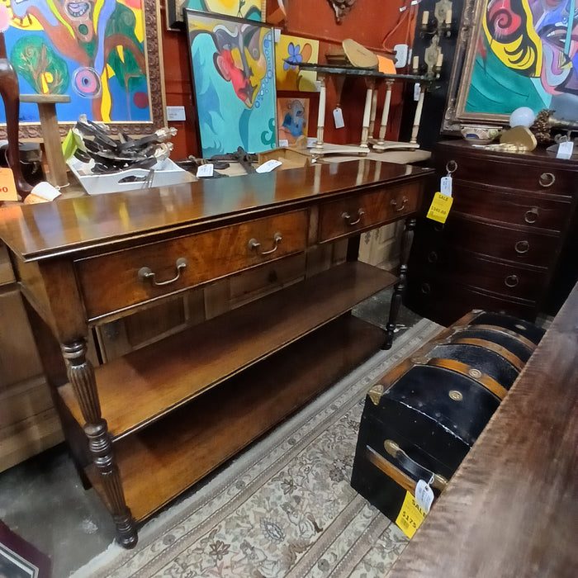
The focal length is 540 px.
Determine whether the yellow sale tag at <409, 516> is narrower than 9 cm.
yes
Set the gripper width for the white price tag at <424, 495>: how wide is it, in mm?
~39 mm
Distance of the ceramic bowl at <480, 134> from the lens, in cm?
~203.0 cm
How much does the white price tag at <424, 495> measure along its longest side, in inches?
~2.9 in
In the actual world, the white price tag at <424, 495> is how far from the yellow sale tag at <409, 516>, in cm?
~10.6 cm
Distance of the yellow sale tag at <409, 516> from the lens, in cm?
~125.7 cm
